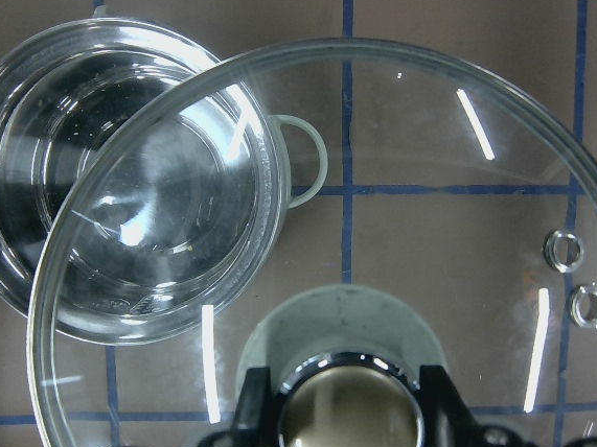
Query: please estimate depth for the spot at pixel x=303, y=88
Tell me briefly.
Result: Maybe 48.0 cm.
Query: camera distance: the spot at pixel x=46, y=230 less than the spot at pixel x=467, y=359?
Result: yes
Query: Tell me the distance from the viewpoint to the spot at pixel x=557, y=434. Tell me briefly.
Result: About 52.4 cm from the camera.
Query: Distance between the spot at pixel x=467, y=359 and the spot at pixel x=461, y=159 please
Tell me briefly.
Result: ~21.1 cm
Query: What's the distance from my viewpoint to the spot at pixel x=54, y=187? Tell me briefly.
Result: Depth: 43.3 cm.
